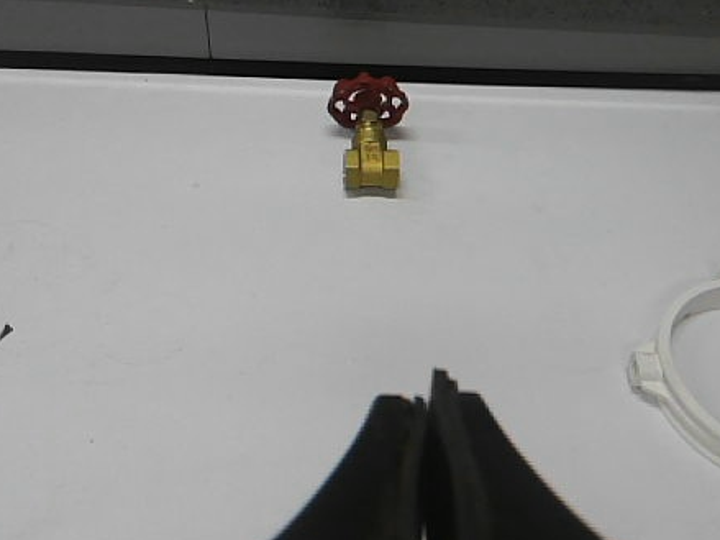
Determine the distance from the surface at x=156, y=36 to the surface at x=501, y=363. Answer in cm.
About 33.3 centimetres.
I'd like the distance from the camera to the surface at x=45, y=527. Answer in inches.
Roughly 13.9 inches from the viewpoint.
